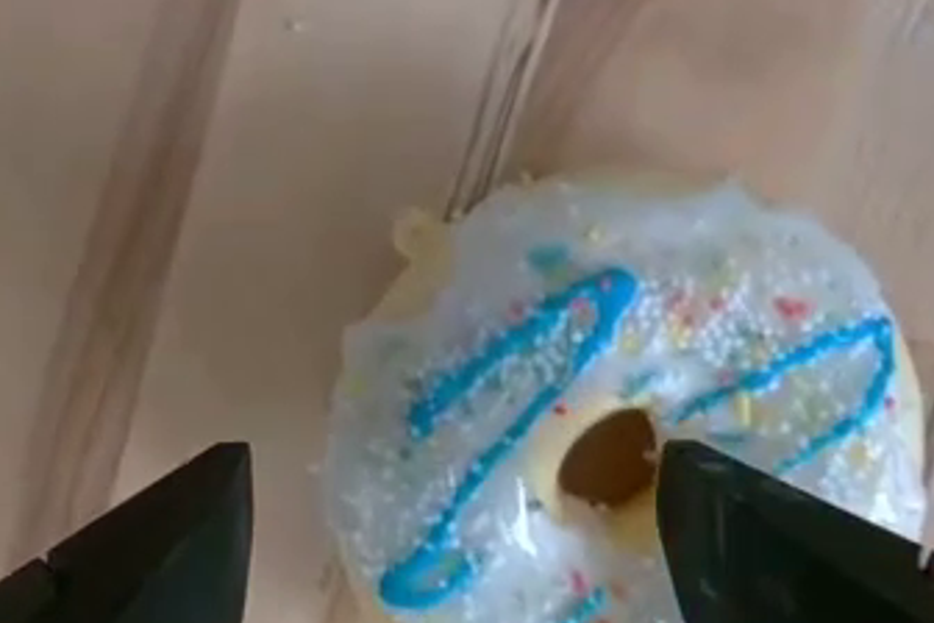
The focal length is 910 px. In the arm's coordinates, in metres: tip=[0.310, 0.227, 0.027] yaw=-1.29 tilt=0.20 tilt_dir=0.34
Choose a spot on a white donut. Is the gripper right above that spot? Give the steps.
White donut: at (604, 304)
Spot straight below the gripper: (465, 472)
Offset right in the picture ≈ 0.017 m
Offset up in the picture ≈ 0.021 m
Picture right, in the arm's axes = (cos(yaw), sin(yaw)) = (cos(-1.29), sin(-1.29)) = (0.277, -0.961)
Picture up, in the arm's axes = (-sin(yaw), cos(yaw)) = (0.961, 0.277)
Move = offset right * picture right + offset up * picture up = 0.017 * (0.277, -0.961) + 0.021 * (0.961, 0.277) = (0.025, -0.011) m
Target = tip + move = (0.310, 0.227) + (0.025, -0.011) = (0.335, 0.216) m
Length of the move = sqrt(0.025^2 + (-0.011)^2) = 0.027 m
Lined up (within 0.02 m)? 0.027 >= 0.02, so no
